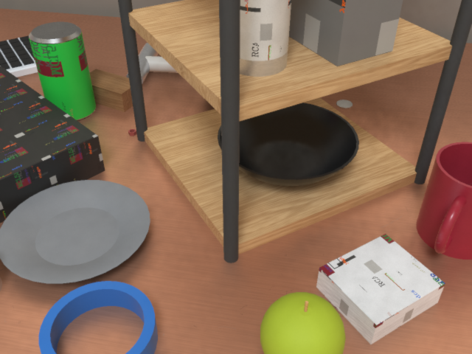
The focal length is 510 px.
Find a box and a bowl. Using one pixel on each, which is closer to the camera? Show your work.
Box: at (379, 287), depth ≈ 44.7 cm
Bowl: at (295, 145), depth ≈ 63.7 cm
Comparison: 44.7 < 63.7
Answer: box
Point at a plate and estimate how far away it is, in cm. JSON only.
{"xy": [74, 231], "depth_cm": 53.6}
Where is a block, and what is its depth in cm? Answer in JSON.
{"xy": [111, 90], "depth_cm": 72.4}
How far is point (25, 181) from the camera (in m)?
0.55
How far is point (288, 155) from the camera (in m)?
0.62
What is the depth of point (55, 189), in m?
0.57
